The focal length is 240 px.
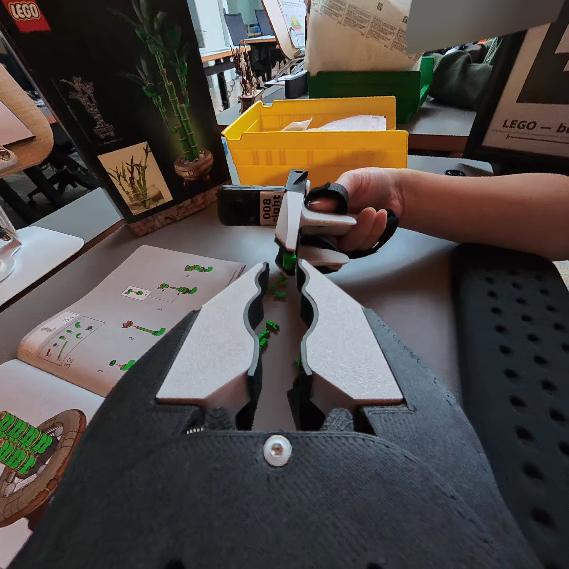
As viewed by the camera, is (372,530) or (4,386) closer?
(372,530)

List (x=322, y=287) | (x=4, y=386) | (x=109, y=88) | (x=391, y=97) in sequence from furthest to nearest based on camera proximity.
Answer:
(x=391, y=97)
(x=109, y=88)
(x=4, y=386)
(x=322, y=287)

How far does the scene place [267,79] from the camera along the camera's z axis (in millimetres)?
3732

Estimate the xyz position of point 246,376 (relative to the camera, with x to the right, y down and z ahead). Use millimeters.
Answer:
(-11, 27, 70)

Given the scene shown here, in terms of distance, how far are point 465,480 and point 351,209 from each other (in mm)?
225

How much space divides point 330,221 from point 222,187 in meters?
0.147

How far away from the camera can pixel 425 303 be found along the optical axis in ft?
0.851

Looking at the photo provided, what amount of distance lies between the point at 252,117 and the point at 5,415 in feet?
1.834

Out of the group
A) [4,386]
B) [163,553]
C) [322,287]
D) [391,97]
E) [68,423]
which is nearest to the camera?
[163,553]

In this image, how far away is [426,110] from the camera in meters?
0.665

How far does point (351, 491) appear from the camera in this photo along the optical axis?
1.75 inches

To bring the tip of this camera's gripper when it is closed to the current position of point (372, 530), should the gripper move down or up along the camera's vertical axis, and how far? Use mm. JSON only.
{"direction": "down", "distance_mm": 56}

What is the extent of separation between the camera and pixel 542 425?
6.32 inches

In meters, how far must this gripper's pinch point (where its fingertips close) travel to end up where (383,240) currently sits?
0.144

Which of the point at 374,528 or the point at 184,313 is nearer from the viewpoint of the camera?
the point at 374,528

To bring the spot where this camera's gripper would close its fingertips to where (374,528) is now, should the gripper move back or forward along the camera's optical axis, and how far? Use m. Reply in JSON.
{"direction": "back", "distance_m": 0.112}

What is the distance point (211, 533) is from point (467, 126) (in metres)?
0.790

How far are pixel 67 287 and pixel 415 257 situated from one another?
0.457m

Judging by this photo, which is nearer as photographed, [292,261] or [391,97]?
[292,261]

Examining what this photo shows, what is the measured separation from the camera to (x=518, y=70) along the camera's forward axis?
359 mm

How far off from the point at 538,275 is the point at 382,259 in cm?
15.3

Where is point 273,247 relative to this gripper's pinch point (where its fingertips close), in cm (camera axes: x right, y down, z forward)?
(-1.5, -3.8, 18.9)

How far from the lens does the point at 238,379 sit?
0.226 feet

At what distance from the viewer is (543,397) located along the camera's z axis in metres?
0.171

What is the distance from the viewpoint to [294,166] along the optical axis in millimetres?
401

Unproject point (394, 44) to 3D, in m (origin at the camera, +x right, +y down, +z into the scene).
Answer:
(0.233, -0.511, 0.508)

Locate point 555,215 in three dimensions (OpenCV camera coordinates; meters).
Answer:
(0.278, -0.071, 0.244)
